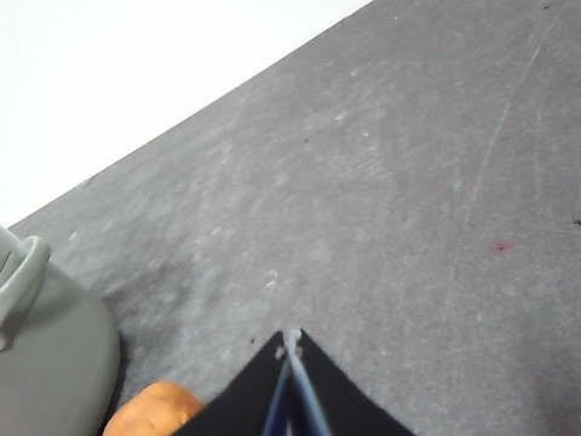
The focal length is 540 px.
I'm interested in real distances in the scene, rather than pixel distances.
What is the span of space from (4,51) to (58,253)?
0.309 meters

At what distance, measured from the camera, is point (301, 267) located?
1.216ft

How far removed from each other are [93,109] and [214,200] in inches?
15.40

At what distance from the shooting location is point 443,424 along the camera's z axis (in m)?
0.228

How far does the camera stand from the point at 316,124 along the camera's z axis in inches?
20.91

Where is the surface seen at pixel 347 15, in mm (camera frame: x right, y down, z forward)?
(75, -264, 723)

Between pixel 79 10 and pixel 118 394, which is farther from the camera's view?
pixel 79 10

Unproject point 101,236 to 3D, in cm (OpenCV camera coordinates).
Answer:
(-22.7, 2.3, 65.4)

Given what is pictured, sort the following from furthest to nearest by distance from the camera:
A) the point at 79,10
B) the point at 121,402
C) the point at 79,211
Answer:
1. the point at 79,211
2. the point at 79,10
3. the point at 121,402

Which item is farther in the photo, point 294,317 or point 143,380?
point 143,380

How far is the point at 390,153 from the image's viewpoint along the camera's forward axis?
1.354 feet

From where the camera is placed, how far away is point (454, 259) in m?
0.293

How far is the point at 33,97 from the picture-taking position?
82.0cm

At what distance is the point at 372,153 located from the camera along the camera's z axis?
16.89 inches

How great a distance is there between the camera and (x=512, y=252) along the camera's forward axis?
0.898 feet

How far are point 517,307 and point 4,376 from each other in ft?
0.890

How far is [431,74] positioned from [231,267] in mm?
232

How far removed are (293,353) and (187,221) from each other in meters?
0.442

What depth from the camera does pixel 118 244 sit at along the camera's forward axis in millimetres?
607

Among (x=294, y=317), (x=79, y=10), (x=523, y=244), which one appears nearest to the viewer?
(x=523, y=244)

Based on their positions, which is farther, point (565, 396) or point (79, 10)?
point (79, 10)

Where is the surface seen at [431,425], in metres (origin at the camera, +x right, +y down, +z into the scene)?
(0.060, 0.089, 0.230)

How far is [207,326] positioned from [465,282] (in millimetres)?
188
